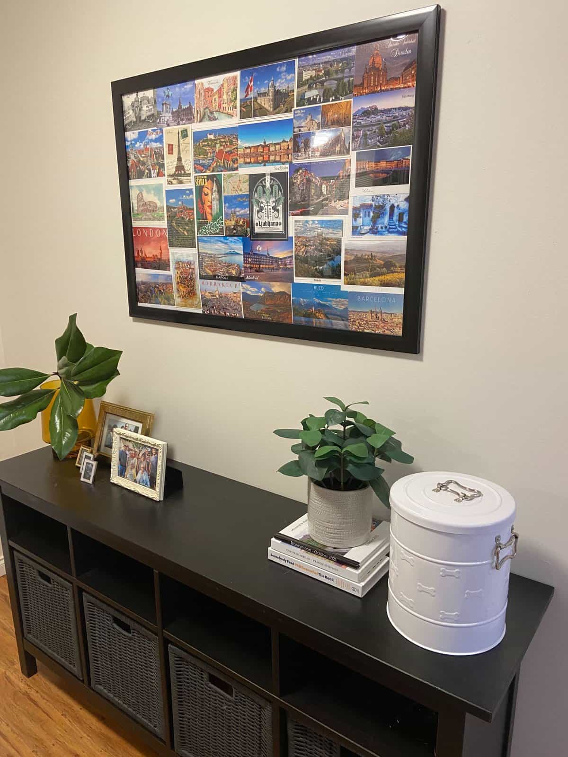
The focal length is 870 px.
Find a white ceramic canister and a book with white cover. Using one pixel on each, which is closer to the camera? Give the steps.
White ceramic canister: pixel (450, 562), depth ≈ 161.3 cm
Book with white cover: pixel (332, 577), depth ≈ 184.5 cm
Compare the depths: 161.3 < 184.5
Closer to the camera: white ceramic canister
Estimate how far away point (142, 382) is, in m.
2.561
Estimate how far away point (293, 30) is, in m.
1.984
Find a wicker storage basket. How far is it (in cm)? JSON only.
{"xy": [125, 664], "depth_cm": 221.1}
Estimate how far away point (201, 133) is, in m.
2.180
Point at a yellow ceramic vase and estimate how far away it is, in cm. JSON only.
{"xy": [82, 421], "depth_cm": 259.6}
